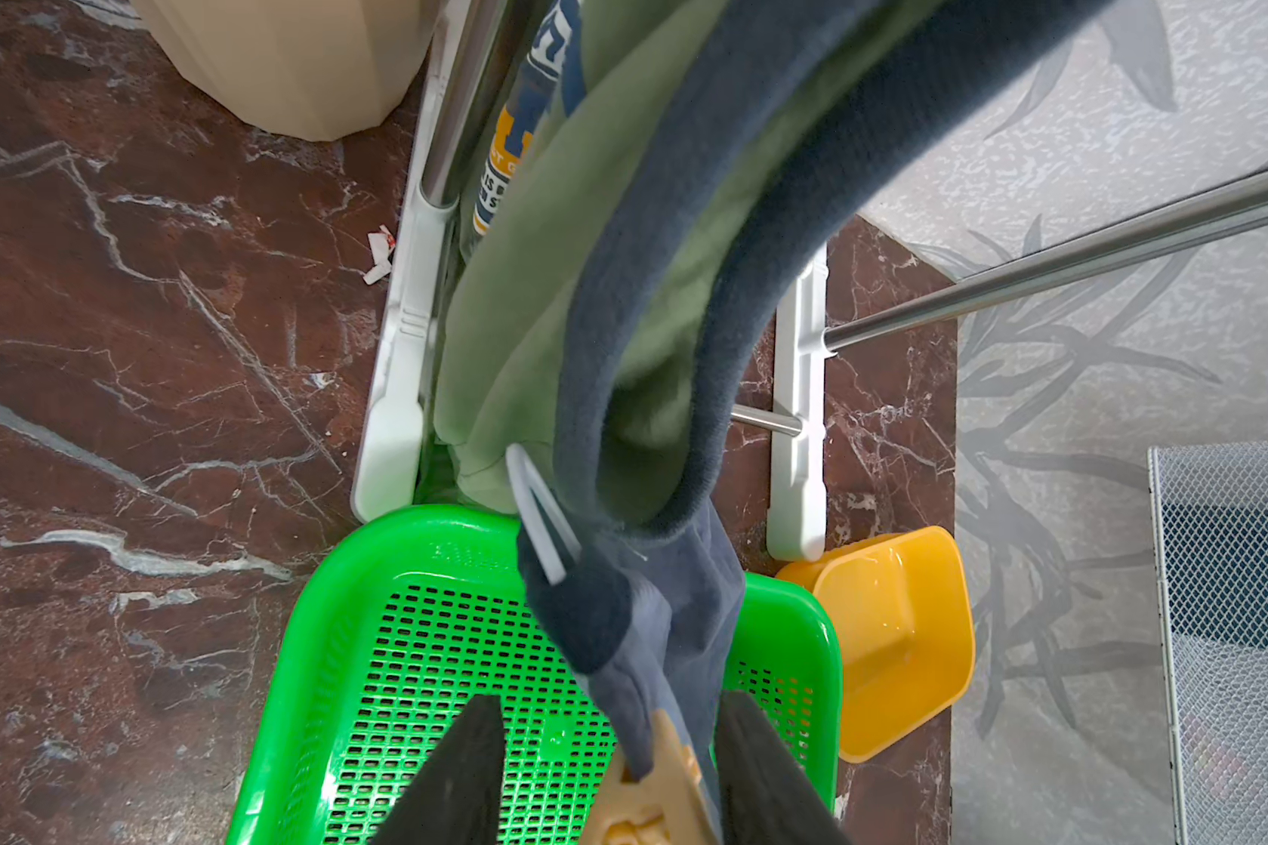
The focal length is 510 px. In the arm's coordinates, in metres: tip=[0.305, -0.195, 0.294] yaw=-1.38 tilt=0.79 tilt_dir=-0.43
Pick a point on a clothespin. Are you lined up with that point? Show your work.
Clothespin: pixel (645, 814)
Going straight down, the gripper lands at: (609, 720)
Gap right in the image ≈ 0.003 m
Gap up in the image ≈ -0.013 m
Image right, in the arm's axes = (cos(yaw), sin(yaw)) = (cos(-1.38), sin(-1.38)) = (0.190, -0.982)
Image up, in the arm's axes = (-sin(yaw), cos(yaw)) = (0.982, 0.190)
Move = gap right × image right + gap up × image up = 0.003 × (0.190, -0.982) + (-0.013) × (0.982, 0.190) = (-0.012, -0.005) m
Target = tip + move = (0.305, -0.195) + (-0.012, -0.005) = (0.293, -0.200) m
Length of the move = √((-0.012)² + (-0.005)²) = 0.013 m
Lined up (within 0.02 m)? 0.013 < 0.02, so yes
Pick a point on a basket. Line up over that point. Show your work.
Basket: pixel (311, 610)
Going straight down, the gripper lands at: (609, 720)
Gap right in the image ≈ -0.046 m
Gap up in the image ≈ -0.003 m
Image right, in the arm's axes = (cos(yaw), sin(yaw)) = (cos(-1.38), sin(-1.38)) = (0.190, -0.982)
Image up, in the arm's axes = (-sin(yaw), cos(yaw)) = (0.982, 0.190)
Move = gap right × image right + gap up × image up = -0.046 × (0.190, -0.982) + (-0.003) × (0.982, 0.190) = (-0.012, 0.045) m
Target = tip + move = (0.305, -0.195) + (-0.012, 0.045) = (0.293, -0.150) m
Length of the move = √((-0.012)² + 0.045²) = 0.047 m
Lined up before moving (within 0.02 m)? 0.047 ≥ 0.02, so no
